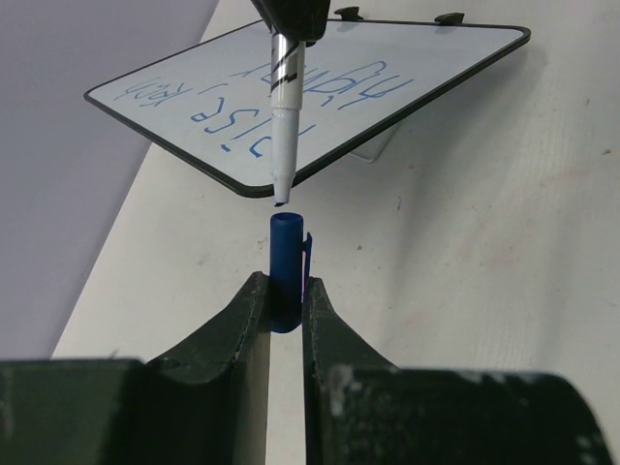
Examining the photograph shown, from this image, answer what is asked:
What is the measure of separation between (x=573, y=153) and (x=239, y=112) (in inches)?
10.60

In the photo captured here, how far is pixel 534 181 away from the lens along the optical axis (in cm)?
34.0

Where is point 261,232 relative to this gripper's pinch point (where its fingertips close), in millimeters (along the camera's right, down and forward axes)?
(-50, -18, 343)

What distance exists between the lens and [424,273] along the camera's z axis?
361 millimetres

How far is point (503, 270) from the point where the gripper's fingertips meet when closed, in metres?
0.237

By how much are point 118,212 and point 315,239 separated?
41.9cm

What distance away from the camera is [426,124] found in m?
0.421

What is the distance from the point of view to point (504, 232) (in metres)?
0.338

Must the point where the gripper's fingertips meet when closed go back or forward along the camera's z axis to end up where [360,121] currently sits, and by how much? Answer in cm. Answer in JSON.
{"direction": "forward", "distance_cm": 13.6}

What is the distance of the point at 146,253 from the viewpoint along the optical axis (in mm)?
607

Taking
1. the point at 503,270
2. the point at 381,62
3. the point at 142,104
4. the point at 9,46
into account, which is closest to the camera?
the point at 503,270

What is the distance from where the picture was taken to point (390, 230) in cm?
39.7

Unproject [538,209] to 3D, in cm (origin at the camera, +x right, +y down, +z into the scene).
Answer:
(17.9, -1.8, 33.0)

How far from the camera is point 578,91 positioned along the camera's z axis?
1.146ft

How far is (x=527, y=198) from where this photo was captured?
338 mm

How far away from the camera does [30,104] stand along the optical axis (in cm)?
59.5

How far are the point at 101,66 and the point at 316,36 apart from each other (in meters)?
0.675

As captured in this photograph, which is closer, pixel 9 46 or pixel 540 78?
pixel 540 78

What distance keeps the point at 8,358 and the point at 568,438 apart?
0.765 metres

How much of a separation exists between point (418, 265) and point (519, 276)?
81 mm

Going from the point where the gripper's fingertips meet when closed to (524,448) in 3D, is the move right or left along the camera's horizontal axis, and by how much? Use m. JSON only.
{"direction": "right", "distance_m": 0.023}

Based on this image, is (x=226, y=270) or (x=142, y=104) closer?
(x=142, y=104)

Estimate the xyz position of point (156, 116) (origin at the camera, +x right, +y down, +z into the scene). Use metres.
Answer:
(-0.143, -0.107, 0.387)

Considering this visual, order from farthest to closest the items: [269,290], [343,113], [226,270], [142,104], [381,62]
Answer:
[226,270] → [142,104] → [381,62] → [343,113] → [269,290]

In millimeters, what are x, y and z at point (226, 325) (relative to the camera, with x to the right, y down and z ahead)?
(-19, 21, 96)

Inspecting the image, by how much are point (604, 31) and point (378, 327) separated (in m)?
0.317

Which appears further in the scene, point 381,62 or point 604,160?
point 381,62
